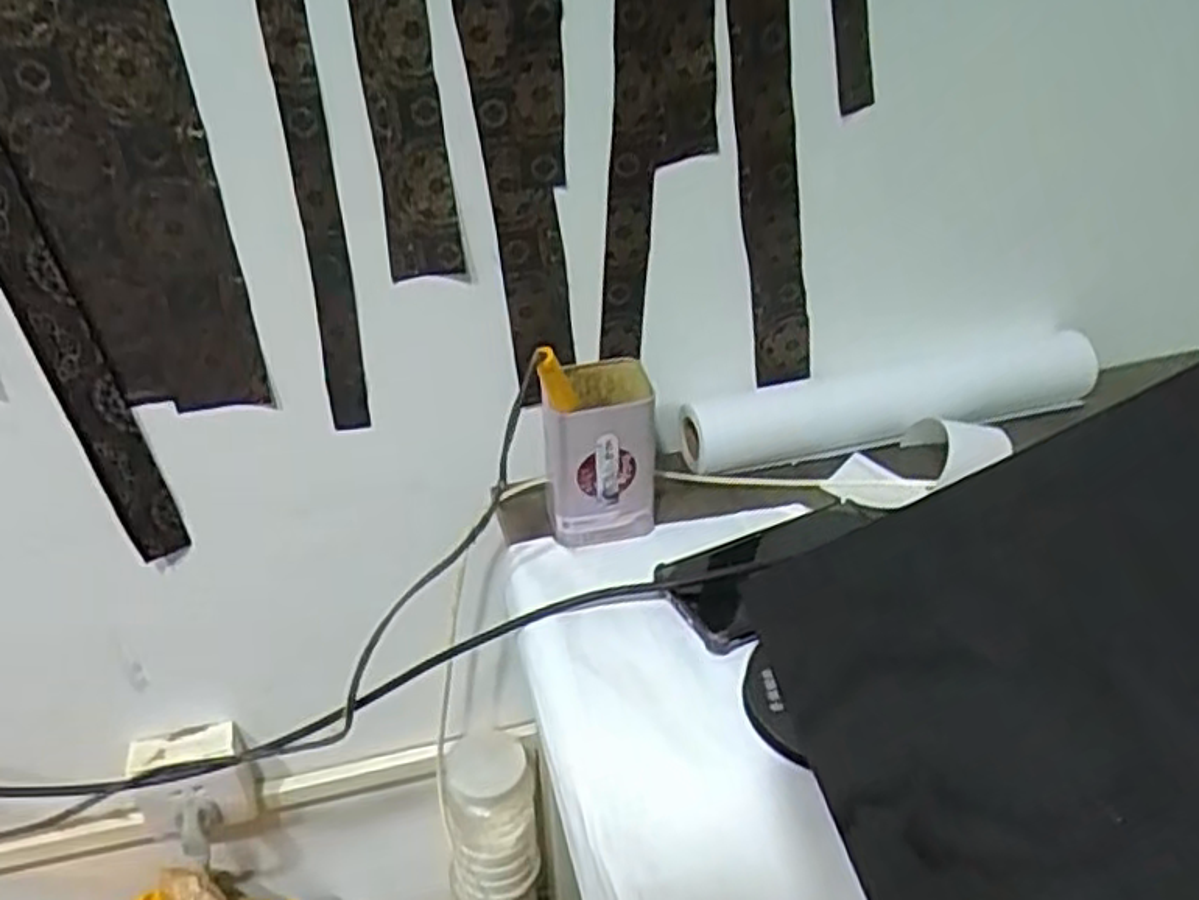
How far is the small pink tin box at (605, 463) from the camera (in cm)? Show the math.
Opposite edges: (598, 361), (608, 542)
Actual size ~ 12.9 cm
Size in the image = sqrt((608 - 598)**2 + (542 - 361)**2) = 181 px
Focal length ~ 950 px
Distance = focal length * actual size / size in the image = 950 * 12.9 / 181 = 67.7 cm
